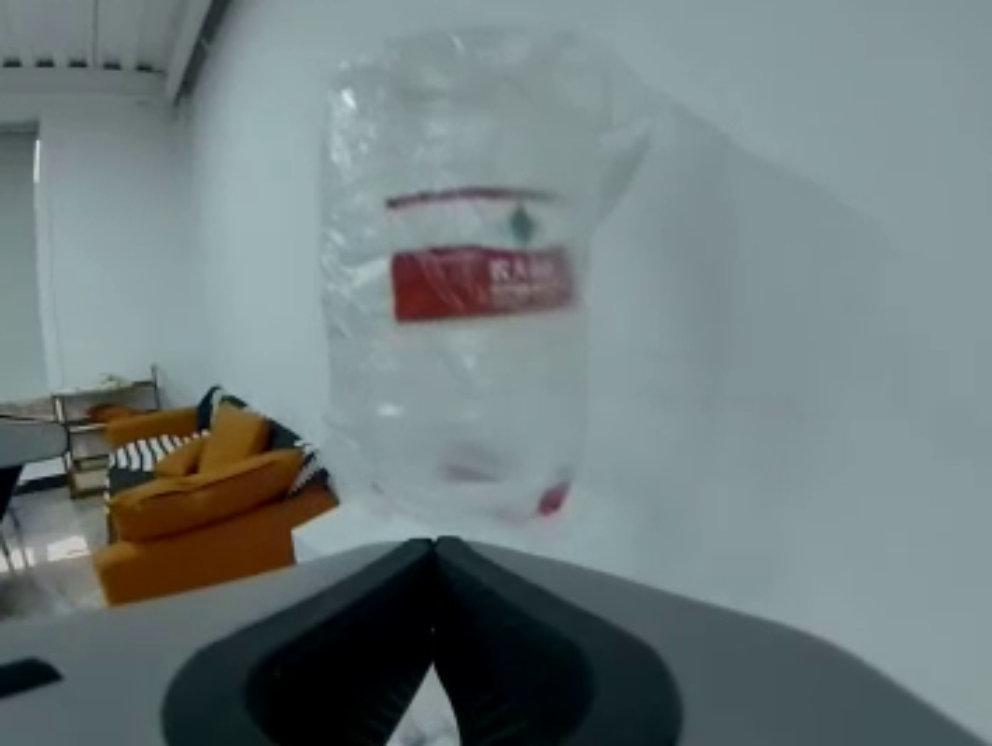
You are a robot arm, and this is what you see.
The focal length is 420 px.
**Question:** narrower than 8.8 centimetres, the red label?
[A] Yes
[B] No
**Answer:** A

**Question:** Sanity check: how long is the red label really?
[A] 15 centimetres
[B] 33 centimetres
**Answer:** A

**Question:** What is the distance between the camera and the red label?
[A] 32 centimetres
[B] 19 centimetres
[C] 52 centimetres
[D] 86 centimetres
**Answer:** A

